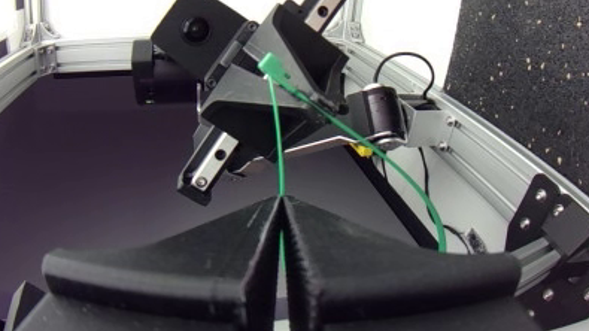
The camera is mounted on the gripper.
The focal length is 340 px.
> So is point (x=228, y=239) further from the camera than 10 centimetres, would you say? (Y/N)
N
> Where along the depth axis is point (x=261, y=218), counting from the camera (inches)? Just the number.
3.3
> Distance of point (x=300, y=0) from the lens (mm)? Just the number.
725
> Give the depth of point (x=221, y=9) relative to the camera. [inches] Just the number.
7.1
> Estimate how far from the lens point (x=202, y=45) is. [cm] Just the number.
18.6
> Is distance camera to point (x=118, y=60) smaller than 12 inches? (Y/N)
N
